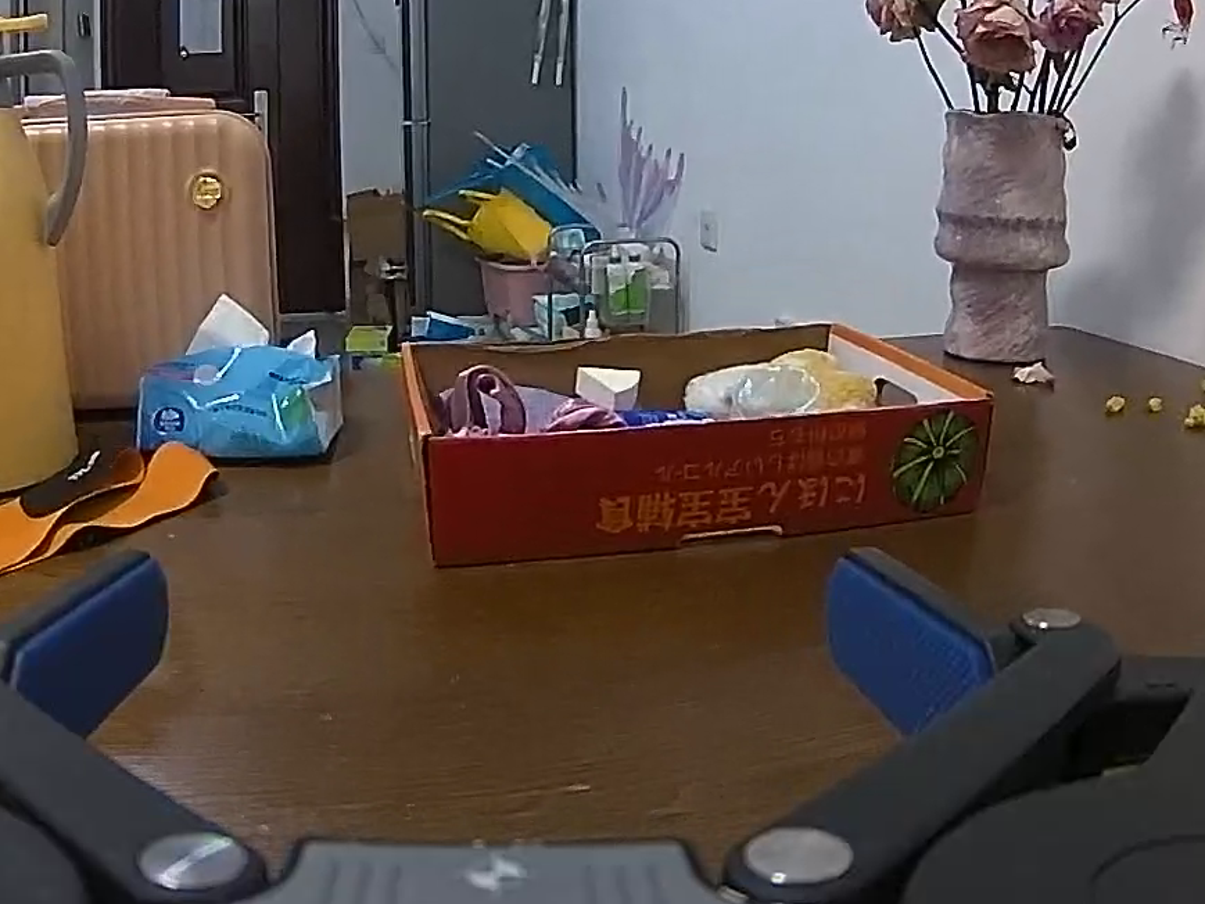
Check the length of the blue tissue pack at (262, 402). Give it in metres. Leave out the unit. 0.141
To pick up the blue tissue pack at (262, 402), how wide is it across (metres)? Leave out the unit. 0.078
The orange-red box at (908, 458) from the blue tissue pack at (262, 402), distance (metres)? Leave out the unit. 0.412
